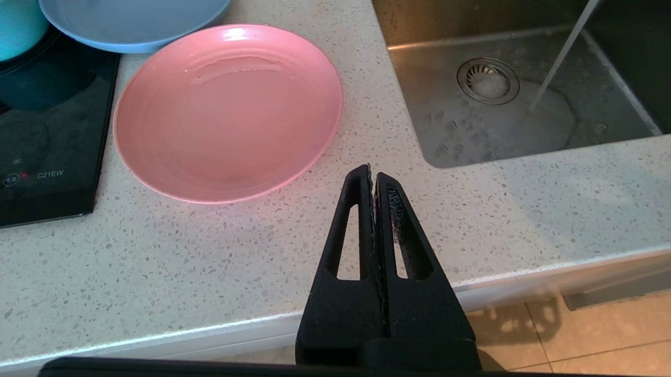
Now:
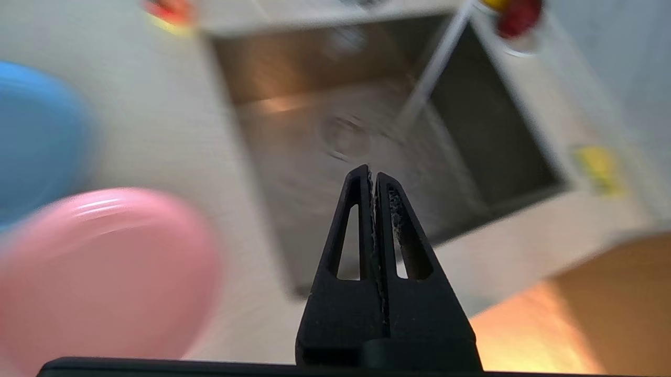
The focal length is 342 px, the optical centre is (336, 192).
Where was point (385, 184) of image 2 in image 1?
on the gripper
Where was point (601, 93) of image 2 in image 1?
out of view
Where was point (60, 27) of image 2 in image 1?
out of view
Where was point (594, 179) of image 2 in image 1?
out of view
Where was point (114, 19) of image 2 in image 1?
out of view
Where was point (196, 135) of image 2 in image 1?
out of view
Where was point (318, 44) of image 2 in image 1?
out of view
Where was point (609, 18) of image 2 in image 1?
out of view
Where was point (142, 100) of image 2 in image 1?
out of view
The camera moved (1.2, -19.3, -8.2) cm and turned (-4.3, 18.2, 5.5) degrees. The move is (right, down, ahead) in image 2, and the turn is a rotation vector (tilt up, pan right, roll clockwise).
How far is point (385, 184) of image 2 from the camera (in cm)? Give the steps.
Match in image 1: it moves with the camera, so can't triangulate
Depth ≈ 11.5 cm
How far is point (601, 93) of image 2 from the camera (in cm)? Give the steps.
Match in image 1: out of view, so can't triangulate
Depth ≈ 59.5 cm
